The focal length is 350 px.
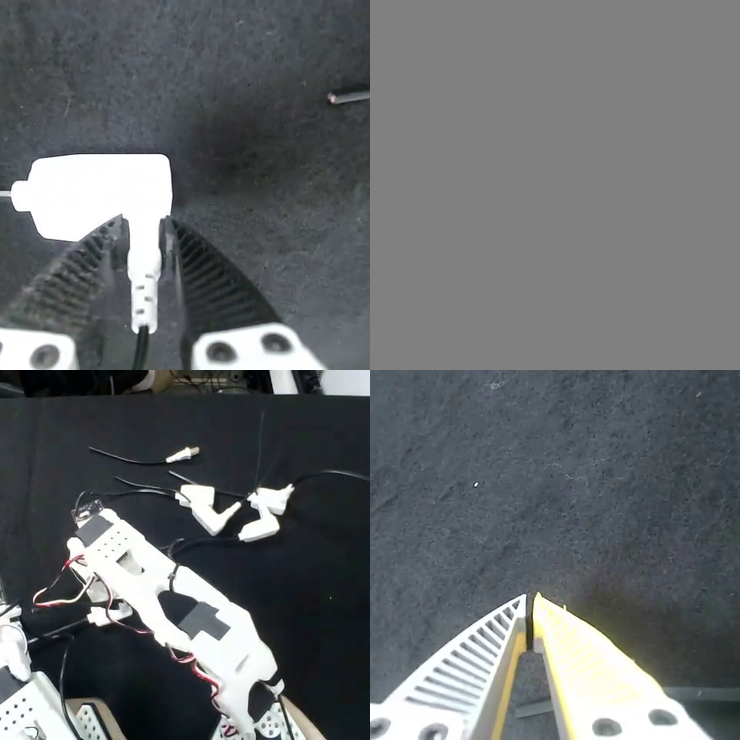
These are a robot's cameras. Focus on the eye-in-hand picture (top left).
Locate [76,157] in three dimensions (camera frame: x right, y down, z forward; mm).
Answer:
(-39, -10, 124)

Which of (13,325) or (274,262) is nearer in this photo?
(13,325)

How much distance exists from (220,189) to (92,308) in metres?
0.071

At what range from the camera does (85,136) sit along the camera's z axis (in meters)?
0.120

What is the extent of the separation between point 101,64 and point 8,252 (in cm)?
9.9

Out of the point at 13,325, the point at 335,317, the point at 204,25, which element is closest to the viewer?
the point at 13,325

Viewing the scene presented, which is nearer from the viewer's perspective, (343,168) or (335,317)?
(343,168)

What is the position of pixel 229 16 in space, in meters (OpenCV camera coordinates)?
(0.012, -0.048, 0.100)

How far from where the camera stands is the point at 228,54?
0.348ft

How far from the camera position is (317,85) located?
0.115 m

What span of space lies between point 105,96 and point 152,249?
0.175 feet

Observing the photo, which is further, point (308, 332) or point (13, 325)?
point (308, 332)

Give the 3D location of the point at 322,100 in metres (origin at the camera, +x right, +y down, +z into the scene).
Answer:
(0.045, -0.028, 0.118)

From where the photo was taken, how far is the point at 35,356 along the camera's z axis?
0.070 meters

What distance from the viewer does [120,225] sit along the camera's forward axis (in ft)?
0.392

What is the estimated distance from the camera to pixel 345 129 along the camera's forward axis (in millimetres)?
126

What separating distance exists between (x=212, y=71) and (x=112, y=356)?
186 mm

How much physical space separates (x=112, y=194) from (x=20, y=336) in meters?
0.062

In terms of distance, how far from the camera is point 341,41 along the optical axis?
0.349 ft

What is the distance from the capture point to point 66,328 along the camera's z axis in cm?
7.9

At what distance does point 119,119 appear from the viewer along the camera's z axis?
4.60 inches

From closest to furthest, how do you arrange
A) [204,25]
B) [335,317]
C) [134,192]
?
[204,25] → [134,192] → [335,317]

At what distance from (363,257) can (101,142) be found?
5.20 inches
